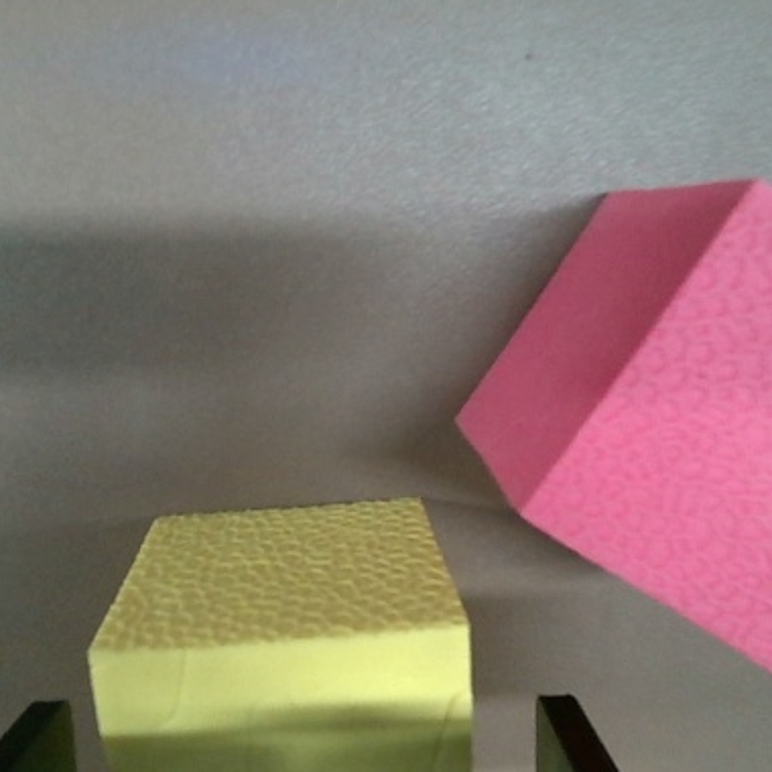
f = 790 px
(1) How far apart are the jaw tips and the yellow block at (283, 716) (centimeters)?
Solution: around 4.1 cm
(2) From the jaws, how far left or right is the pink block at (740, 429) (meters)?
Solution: right: 0.066 m
